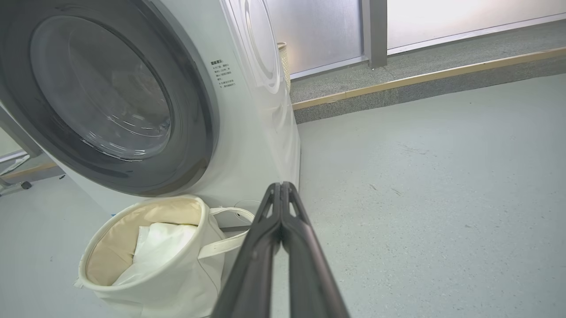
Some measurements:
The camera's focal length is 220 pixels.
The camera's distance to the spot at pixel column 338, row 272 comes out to 49.9 cm.
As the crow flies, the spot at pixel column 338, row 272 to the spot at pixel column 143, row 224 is 54.7 cm.
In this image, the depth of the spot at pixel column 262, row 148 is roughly 47.3 cm.
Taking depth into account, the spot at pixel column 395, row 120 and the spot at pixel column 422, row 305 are 73.3 cm apart.
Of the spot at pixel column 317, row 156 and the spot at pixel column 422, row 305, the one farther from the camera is the spot at pixel column 317, row 156.
